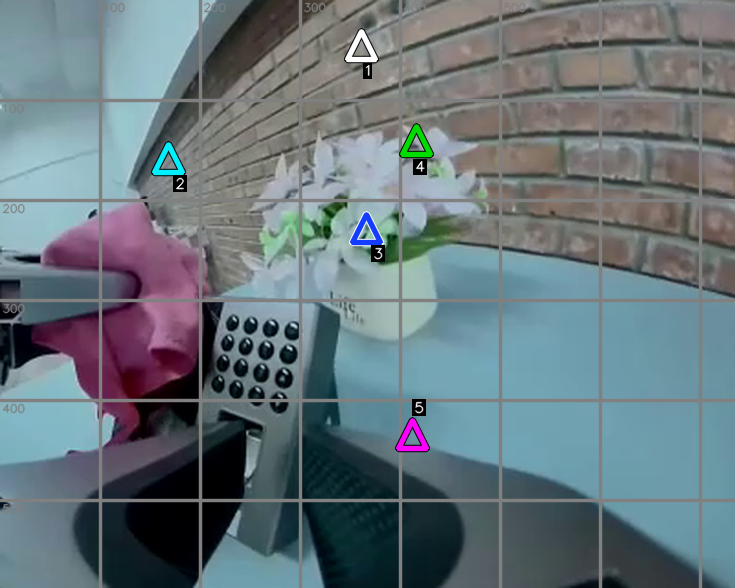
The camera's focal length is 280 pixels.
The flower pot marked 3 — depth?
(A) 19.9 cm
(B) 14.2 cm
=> A
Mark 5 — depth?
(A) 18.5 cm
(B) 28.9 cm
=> A
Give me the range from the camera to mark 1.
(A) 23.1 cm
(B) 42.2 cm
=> B
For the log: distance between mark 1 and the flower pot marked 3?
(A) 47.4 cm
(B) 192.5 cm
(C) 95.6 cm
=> A
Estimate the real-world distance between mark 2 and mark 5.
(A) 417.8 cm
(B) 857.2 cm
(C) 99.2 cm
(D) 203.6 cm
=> D
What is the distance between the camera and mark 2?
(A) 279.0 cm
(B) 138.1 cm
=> B
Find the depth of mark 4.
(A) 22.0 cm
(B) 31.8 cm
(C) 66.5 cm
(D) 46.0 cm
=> A
